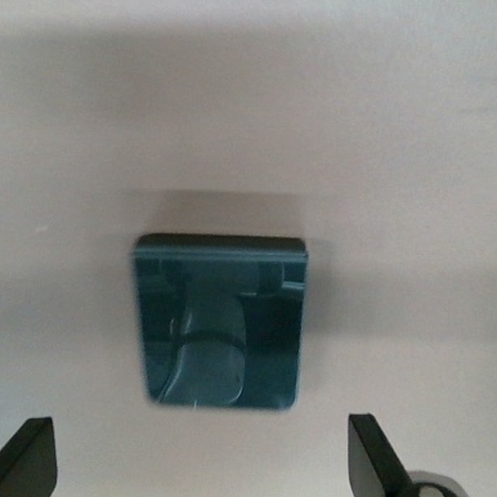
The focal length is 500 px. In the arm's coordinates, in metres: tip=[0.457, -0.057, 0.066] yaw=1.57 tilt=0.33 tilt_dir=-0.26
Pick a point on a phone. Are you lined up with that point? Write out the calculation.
Phone: at (219, 318)
Where the gripper would land: (220, 319)
Gap right in the image ≈ 0.000 m
Gap up in the image ≈ 0.001 m
Image right, in the arm's axes = (cos(yaw), sin(yaw)) = (cos(1.57), sin(1.57)) = (0.001, 1.000)
Image up, in the arm's axes = (-sin(yaw), cos(yaw)) = (-1.000, 0.001)
Move = gap right × image right + gap up × image up = 0.000 × (0.001, 1.000) + 0.001 × (-1.000, 0.001) = (-0.001, 0.000) m
Target = tip + move = (0.457, -0.057) + (-0.001, 0.000) = (0.456, -0.057) m
Distance to move = √((-0.001)² + 0.000²) = 0.001 m
Lined up (within 0.02 m)? 0.001 < 0.02, so yes
